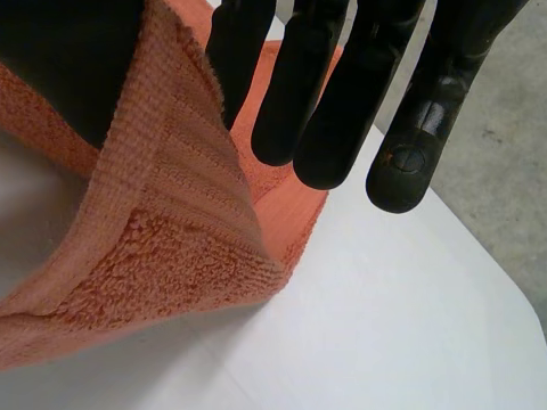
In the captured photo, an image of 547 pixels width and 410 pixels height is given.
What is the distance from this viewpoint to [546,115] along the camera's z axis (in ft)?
1.929

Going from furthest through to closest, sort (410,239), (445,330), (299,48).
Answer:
(410,239), (445,330), (299,48)

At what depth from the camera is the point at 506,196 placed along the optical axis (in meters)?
0.635

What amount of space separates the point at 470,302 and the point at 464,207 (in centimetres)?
24.7

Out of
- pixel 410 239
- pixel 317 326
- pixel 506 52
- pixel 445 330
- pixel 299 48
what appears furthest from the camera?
pixel 506 52

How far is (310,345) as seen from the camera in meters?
0.227

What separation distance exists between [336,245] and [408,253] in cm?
11.8

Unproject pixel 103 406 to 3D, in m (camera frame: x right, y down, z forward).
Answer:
(-0.053, 0.062, 0.137)

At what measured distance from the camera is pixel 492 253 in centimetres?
66.6

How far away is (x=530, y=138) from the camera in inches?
23.71

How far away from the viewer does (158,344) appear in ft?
0.540

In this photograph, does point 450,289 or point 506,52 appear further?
point 506,52

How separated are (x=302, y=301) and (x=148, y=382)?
4.37 inches

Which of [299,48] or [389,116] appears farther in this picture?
[389,116]

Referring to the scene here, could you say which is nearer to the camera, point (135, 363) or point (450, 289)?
point (135, 363)

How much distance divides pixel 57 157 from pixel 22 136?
0.59 inches

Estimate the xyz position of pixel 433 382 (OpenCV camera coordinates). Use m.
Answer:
(0.103, 0.114, 0.293)

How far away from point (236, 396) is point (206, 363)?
1.7 centimetres

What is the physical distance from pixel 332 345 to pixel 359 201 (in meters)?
0.190

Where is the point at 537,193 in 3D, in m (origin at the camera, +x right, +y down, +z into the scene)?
(0.358, -0.016, 0.619)

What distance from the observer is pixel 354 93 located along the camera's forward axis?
0.125 m

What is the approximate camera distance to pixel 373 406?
23.3 cm

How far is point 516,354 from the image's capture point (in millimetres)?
453
